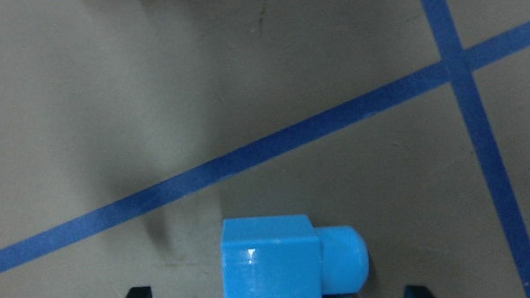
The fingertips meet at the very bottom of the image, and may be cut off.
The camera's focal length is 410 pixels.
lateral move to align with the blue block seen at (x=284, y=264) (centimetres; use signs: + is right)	+0.1
